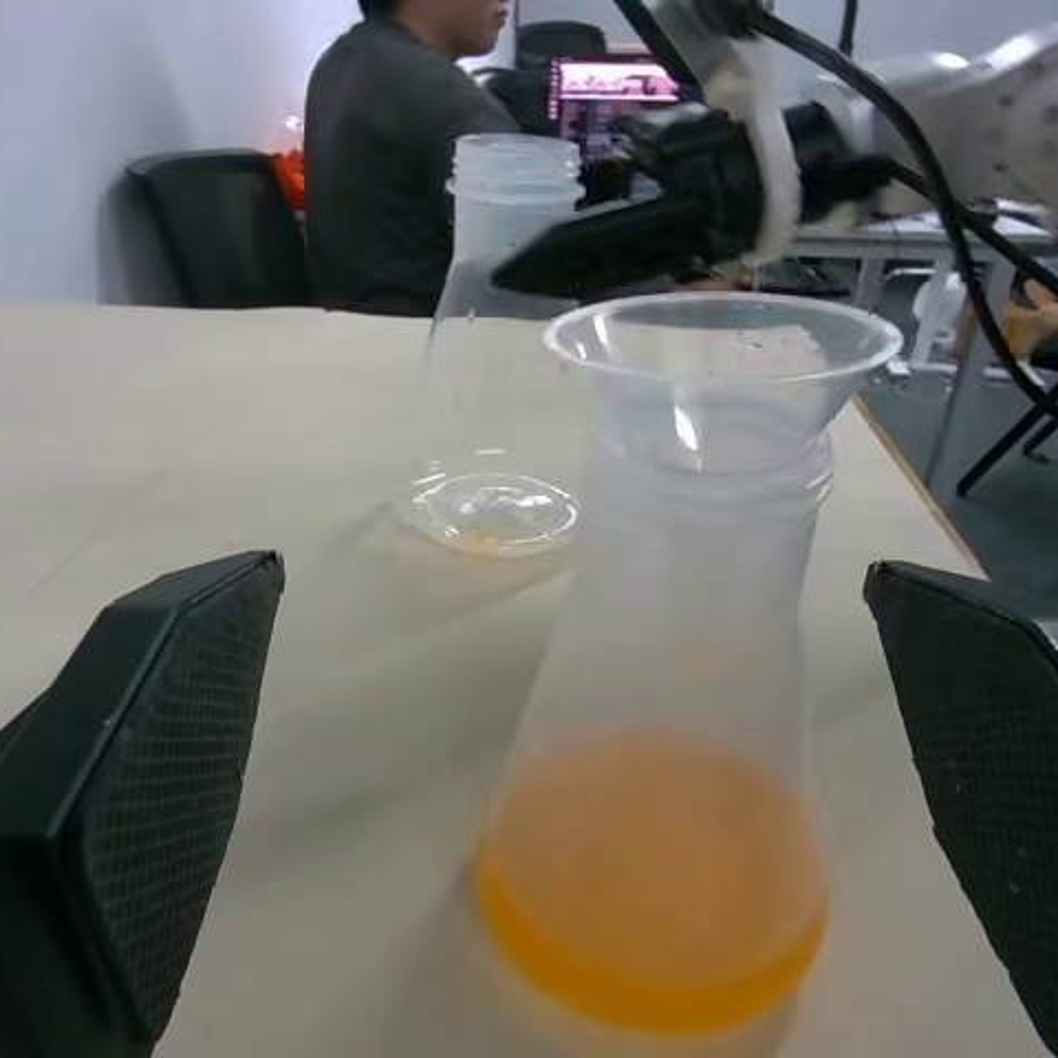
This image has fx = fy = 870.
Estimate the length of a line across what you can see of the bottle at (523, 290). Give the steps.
Actual span: about 16.4 cm
Endpoints: (478, 554), (549, 140)
Span in the image = sqrt((549 - 478)^2 + (554 - 140)^2) = 420 px
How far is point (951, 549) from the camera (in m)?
0.380
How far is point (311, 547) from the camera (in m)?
0.372
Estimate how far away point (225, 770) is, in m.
0.080
